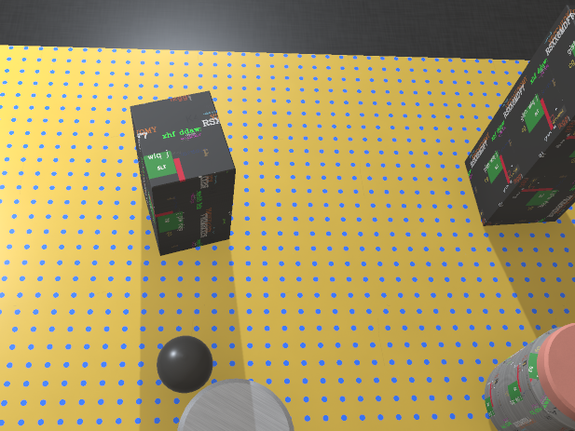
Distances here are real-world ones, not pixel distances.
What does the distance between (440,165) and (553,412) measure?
0.865 feet

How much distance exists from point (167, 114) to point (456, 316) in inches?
11.59

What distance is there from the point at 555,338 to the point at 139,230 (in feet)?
1.114

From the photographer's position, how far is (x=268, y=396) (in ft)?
1.659

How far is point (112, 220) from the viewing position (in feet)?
1.947

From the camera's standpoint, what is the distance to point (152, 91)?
0.660 meters

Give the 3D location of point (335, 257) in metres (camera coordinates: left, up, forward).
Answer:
(-0.042, -0.037, 0.602)

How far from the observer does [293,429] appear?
500 mm

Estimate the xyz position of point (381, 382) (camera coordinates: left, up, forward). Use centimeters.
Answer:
(-7.5, -13.4, 55.6)

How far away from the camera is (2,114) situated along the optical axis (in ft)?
2.065

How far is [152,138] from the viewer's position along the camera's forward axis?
0.496 meters

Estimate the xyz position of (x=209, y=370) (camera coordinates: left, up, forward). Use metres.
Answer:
(0.059, -0.116, 0.514)

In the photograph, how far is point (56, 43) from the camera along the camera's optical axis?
1.472 m

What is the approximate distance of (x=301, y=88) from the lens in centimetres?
68.2

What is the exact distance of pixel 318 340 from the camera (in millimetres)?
566
